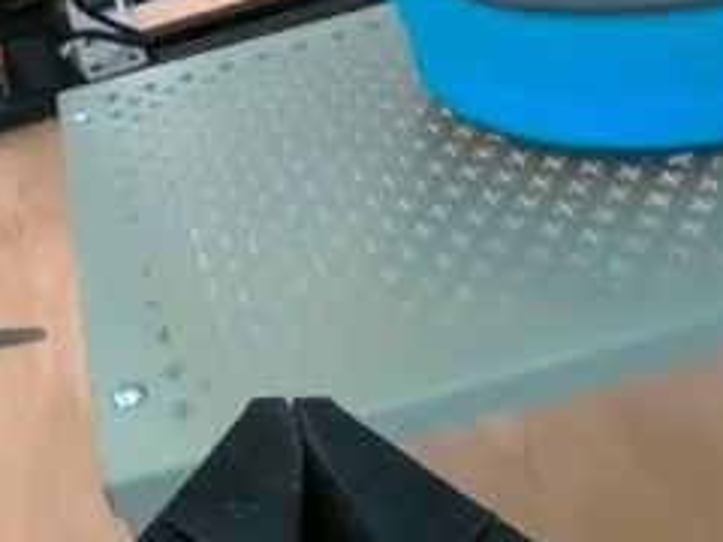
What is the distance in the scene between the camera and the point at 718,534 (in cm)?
38.0

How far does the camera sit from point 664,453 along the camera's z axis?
0.41m

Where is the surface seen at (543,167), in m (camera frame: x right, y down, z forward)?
(0.053, -0.032, 0.310)

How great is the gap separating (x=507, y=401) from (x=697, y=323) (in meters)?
0.05

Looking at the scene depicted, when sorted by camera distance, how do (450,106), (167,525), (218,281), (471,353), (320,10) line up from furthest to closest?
(320,10) > (450,106) > (218,281) > (471,353) > (167,525)

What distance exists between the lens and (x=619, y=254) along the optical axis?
271 millimetres

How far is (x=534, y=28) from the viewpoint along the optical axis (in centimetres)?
25.7

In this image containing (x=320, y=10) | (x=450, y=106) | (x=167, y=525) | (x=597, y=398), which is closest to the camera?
(x=167, y=525)

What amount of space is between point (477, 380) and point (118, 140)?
0.606 ft

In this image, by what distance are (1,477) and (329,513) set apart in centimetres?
39.6

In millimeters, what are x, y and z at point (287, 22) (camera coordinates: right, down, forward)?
(-62, -199, 783)

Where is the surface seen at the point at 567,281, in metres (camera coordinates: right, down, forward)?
(0.052, 0.003, 0.266)

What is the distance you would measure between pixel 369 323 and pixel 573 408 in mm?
202

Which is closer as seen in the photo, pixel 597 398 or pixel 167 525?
pixel 167 525

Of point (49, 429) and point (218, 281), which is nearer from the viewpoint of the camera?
point (218, 281)

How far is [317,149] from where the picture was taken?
1.102ft

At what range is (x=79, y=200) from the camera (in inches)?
12.97

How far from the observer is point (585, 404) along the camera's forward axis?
438 millimetres

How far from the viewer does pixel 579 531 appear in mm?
385

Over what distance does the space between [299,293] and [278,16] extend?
0.57 m

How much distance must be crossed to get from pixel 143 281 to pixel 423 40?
0.372 feet

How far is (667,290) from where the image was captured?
0.26 metres

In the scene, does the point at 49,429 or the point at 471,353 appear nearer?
the point at 471,353
